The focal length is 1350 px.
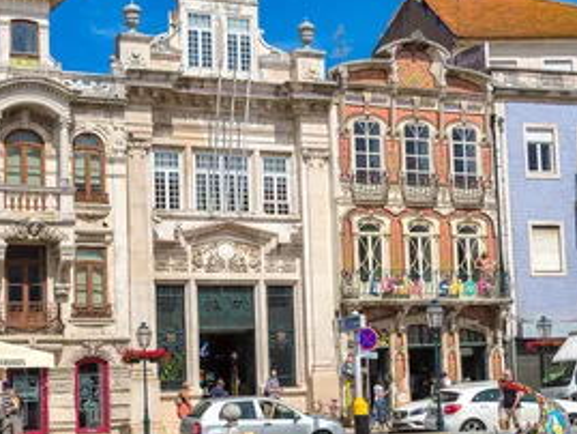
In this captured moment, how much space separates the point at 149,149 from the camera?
40745 mm

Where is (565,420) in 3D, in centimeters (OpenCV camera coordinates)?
(534, 391, 2613)

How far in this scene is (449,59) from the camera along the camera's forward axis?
46.7 metres

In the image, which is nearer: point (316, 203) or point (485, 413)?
point (485, 413)

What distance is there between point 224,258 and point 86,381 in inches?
226

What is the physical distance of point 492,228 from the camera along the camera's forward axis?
4559cm

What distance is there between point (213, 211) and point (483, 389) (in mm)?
10913

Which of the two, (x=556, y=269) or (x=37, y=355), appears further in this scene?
(x=556, y=269)

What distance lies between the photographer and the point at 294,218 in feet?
139

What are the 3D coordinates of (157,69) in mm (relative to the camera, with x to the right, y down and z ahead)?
(-3996, -4486, 41140)

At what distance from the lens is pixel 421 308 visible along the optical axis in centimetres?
4365

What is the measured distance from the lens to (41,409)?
125 ft

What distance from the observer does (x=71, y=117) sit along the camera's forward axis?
39.5 metres

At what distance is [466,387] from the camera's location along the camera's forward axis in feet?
115

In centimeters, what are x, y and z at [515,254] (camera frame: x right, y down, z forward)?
(765, 126, 4557)

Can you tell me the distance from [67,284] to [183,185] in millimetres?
5031

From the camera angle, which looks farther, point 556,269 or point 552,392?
point 556,269

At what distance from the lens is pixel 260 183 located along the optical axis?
42.4m

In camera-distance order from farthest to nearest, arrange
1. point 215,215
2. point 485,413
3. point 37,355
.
point 215,215, point 485,413, point 37,355

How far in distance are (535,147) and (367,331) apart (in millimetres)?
18252

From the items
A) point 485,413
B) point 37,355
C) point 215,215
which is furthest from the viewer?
point 215,215

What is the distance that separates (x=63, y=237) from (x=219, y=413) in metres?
9.87

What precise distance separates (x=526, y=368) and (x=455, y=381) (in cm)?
274
